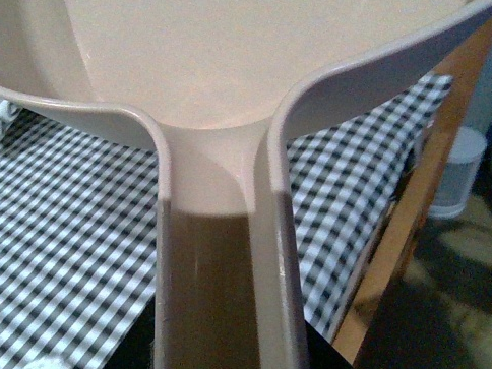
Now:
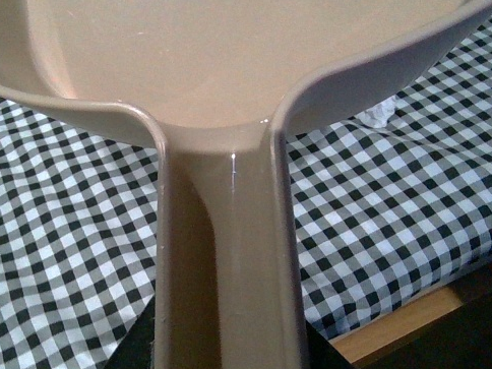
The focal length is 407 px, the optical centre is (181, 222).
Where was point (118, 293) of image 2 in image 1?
hidden
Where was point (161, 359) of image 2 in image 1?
on the gripper
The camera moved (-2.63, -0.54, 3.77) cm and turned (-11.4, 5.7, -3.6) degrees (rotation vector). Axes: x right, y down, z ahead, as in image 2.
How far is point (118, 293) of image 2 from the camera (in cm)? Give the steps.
Match in image 1: hidden, so can't triangulate
Depth ≈ 32.0 cm
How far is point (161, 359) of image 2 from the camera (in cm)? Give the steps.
Match in image 1: it moves with the camera, so can't triangulate
Depth ≈ 7.4 cm
